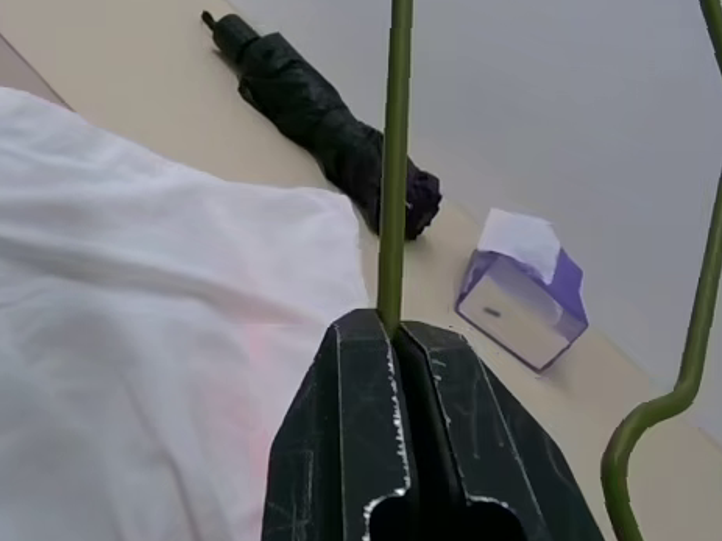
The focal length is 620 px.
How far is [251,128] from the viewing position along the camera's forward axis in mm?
557

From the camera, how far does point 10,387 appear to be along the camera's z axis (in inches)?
8.74

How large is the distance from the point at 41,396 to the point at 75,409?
1.3 centimetres

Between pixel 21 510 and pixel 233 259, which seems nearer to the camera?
pixel 21 510

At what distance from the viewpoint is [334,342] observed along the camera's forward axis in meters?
0.078

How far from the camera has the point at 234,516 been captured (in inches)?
8.88

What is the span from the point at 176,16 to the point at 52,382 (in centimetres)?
56.6

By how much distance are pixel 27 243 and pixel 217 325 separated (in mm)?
94

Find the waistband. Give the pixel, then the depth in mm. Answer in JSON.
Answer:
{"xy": [248, 350], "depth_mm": 310}

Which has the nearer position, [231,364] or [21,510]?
[21,510]

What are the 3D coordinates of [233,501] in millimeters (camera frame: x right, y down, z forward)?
(-49, 88, 231)

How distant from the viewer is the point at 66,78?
44.4cm

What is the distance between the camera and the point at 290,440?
0.215 feet

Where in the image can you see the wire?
(398, 116)

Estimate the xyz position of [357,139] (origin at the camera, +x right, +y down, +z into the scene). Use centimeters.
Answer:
(-0.3, -11.1, 53.1)

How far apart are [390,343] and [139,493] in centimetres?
17.1

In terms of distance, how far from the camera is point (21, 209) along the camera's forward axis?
28.5 centimetres

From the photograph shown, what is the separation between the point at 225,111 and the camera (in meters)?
0.556

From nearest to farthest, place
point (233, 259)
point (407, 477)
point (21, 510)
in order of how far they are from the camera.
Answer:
1. point (407, 477)
2. point (21, 510)
3. point (233, 259)
